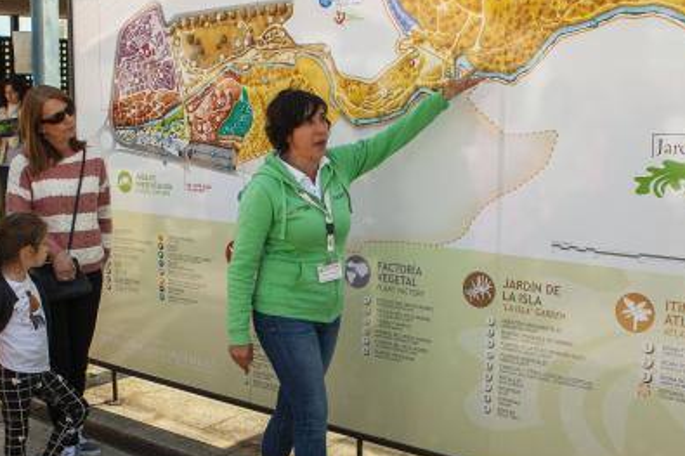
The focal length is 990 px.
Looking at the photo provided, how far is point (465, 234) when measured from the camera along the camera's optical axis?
3898mm

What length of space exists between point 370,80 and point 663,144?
124 cm

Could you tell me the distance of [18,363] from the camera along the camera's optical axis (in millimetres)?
4101

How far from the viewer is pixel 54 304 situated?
453 cm

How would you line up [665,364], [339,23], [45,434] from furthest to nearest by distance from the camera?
[45,434], [339,23], [665,364]

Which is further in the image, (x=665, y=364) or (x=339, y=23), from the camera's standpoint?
(x=339, y=23)

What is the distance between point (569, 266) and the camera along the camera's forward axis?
364cm

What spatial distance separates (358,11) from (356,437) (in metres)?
1.86

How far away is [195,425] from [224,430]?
18 centimetres

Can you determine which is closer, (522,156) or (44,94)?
(522,156)

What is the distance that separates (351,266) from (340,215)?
48 cm

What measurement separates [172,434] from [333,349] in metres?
1.55

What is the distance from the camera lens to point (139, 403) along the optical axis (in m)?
5.72

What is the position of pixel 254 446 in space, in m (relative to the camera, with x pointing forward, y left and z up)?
(5.10, 0.46, -1.13)

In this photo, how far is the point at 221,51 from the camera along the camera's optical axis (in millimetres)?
4636

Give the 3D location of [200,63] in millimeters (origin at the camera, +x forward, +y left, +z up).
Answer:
(4732, 685, 791)

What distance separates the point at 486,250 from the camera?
3.84 m

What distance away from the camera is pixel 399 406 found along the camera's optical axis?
4187mm

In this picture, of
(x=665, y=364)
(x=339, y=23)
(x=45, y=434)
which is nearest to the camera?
(x=665, y=364)

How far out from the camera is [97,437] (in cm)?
518

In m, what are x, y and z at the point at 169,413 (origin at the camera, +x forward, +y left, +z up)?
(5.55, 0.99, -1.05)

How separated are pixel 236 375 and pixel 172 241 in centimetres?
76

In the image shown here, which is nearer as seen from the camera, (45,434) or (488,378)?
(488,378)
